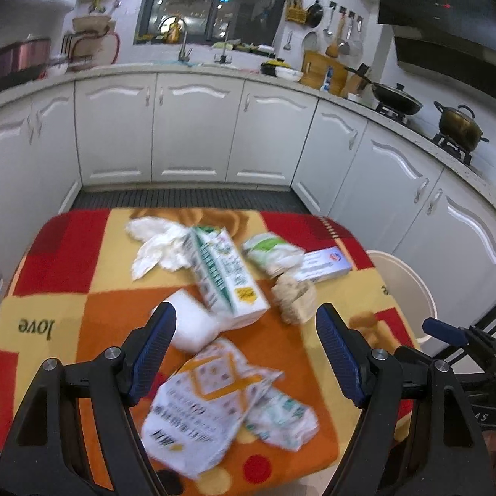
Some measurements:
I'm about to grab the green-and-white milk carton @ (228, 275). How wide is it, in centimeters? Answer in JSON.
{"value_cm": 5.7}

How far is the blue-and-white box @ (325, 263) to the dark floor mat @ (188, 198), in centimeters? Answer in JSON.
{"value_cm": 115.2}

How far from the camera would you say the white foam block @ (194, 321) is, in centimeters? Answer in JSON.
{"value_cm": 21.1}

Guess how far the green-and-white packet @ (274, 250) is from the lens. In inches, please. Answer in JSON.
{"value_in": 11.7}

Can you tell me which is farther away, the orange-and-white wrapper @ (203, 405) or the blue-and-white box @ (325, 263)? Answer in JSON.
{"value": "blue-and-white box"}

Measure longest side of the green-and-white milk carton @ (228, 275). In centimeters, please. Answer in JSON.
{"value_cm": 12.3}

